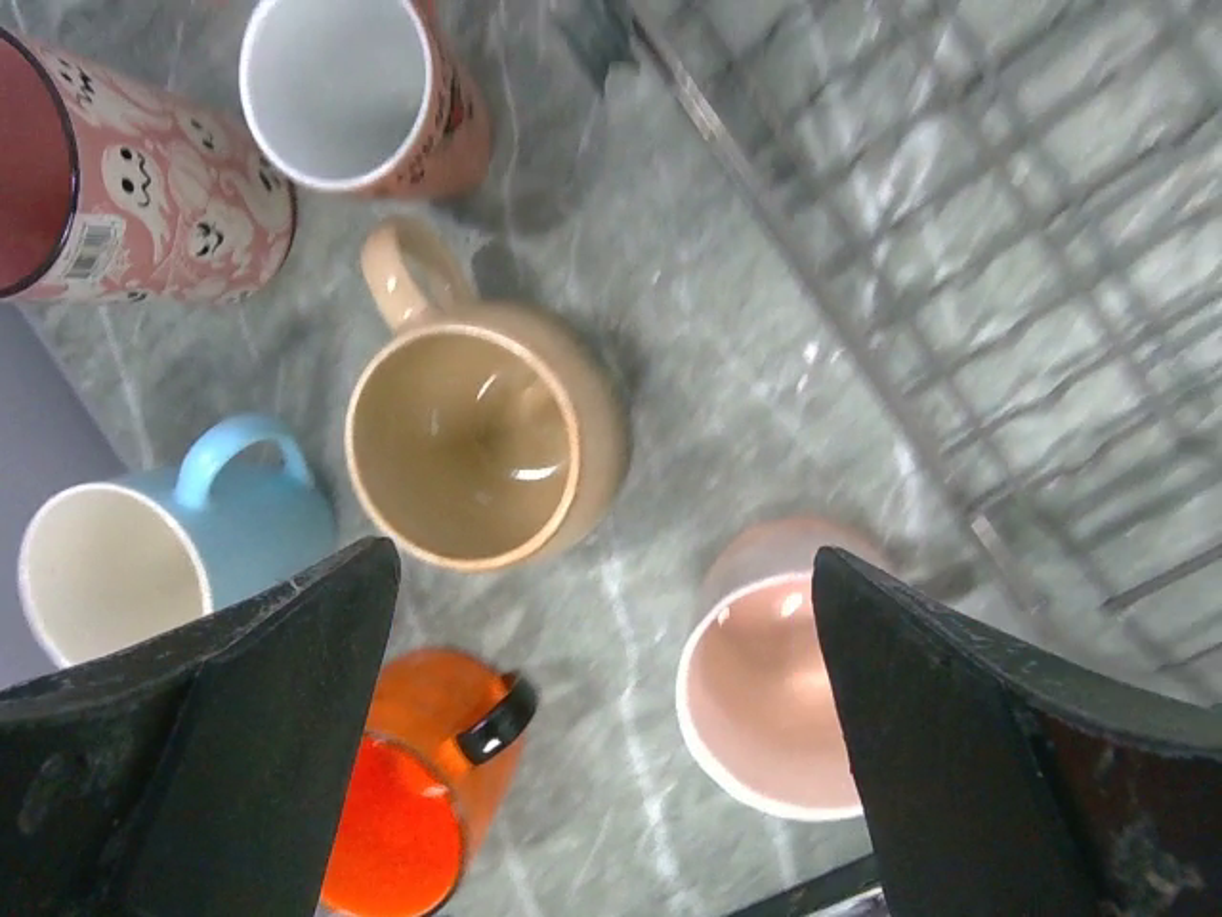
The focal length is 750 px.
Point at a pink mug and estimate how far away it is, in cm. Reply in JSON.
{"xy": [138, 195], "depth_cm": 25.1}
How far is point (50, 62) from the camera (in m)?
0.230
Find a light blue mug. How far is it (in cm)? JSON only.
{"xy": [134, 554], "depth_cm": 31.5}
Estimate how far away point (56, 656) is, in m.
0.281
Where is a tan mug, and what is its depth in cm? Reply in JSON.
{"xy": [485, 434], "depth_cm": 32.8}
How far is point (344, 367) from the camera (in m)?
0.350
